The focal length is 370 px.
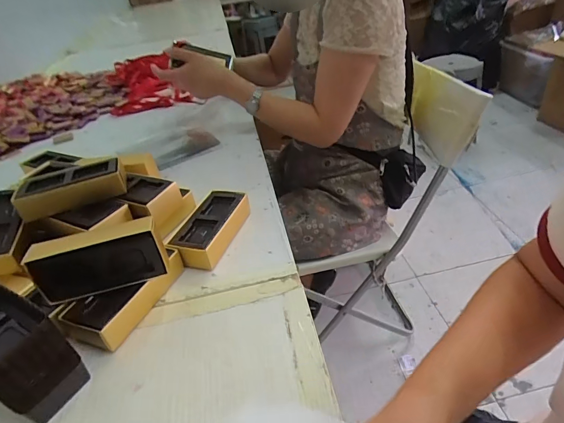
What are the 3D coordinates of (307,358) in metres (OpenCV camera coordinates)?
(0.022, 0.129, 0.323)

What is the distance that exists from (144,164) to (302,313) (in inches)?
13.74

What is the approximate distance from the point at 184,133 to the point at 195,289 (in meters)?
0.402

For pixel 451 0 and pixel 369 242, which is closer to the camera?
pixel 369 242

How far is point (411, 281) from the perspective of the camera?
1280 millimetres

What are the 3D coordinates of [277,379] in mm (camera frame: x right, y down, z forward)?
(-4, 141, 311)

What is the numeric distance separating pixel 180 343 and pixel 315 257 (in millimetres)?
508

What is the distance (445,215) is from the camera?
59.51 inches

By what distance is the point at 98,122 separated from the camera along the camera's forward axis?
2.879 ft

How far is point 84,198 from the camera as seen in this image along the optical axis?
0.439 m

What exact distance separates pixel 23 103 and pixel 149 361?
1.008 meters

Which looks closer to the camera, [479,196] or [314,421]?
[314,421]

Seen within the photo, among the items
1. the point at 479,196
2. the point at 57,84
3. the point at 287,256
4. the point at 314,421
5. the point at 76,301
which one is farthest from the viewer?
the point at 479,196

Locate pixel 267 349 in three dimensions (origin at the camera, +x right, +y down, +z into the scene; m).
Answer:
(-0.012, 0.126, 0.337)

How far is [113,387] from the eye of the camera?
0.326m

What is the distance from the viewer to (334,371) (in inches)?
41.49

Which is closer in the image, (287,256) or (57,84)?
(287,256)

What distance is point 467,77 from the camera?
1.681 metres

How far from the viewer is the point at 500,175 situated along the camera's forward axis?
5.670ft

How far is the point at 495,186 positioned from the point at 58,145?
168.2 cm

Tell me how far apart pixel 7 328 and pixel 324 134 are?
550mm

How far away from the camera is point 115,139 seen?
2.560 ft

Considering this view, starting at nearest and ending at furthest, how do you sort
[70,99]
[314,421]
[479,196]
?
[314,421], [70,99], [479,196]
